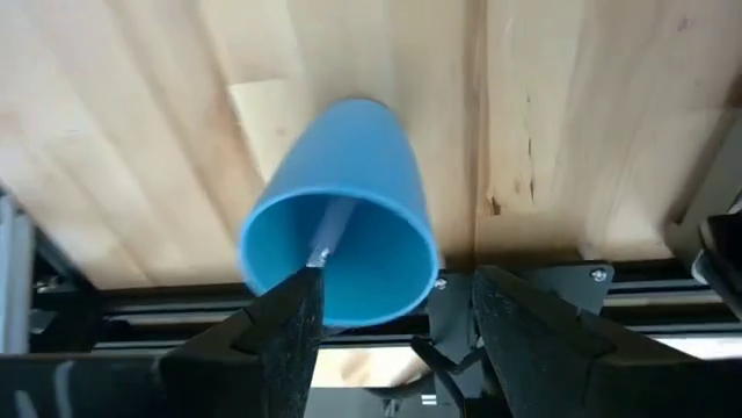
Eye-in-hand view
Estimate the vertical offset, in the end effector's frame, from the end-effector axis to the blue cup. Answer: 26 millimetres up relative to the gripper axis.
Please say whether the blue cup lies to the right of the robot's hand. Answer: nope
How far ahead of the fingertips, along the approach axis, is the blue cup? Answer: Close to 33 millimetres.
